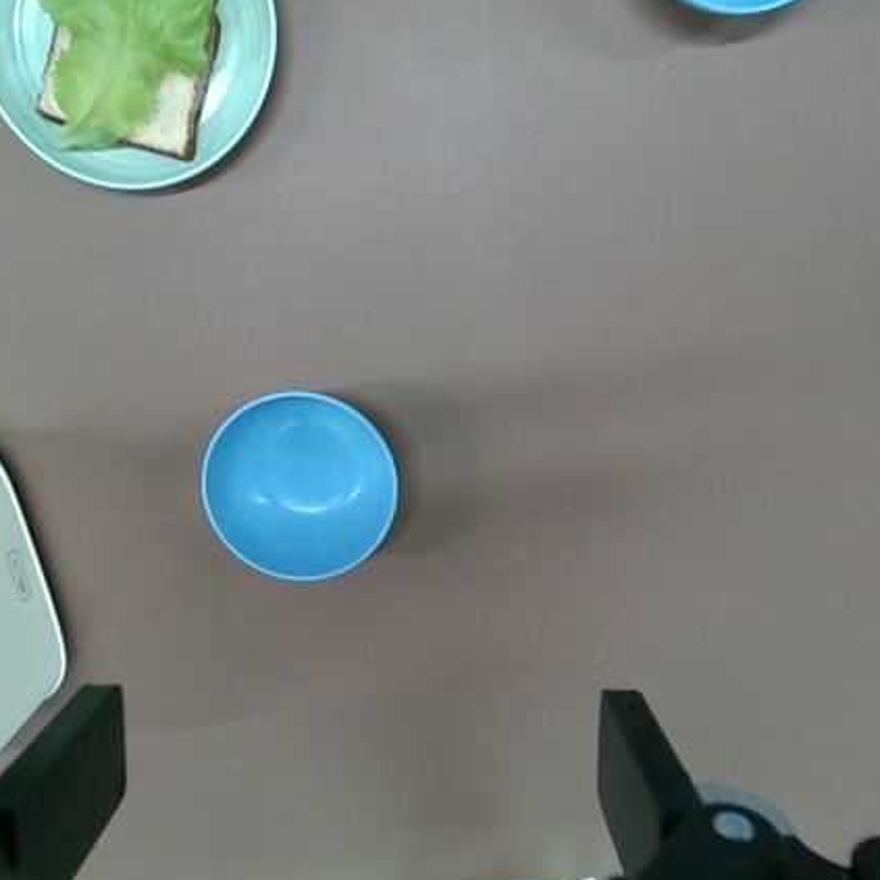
Q: If this image were displayed mirrored, would the blue bowl near (296, 471) show up on the left or right half?
A: right
Q: If this photo were printed on thin paper and viewed from the front, which side would the blue bowl near (296, 471) be on, left or right?
A: left
Q: Using clock directions with 12 straight ahead, is the green bowl near (9, 23) nearer 3 o'clock or 9 o'clock for someone in front of the camera facing it?
A: 3 o'clock
